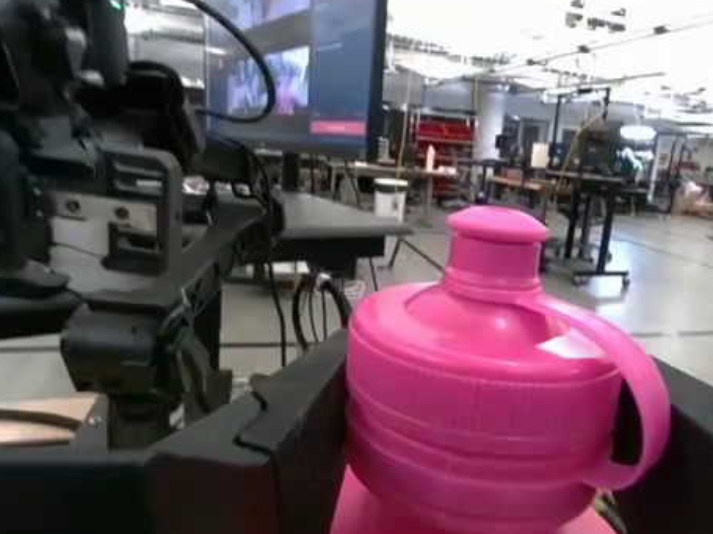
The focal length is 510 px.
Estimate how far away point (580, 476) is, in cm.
7.6
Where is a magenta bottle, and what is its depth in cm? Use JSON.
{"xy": [491, 367], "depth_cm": 7.1}
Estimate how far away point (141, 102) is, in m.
0.33
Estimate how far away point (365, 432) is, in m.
0.08
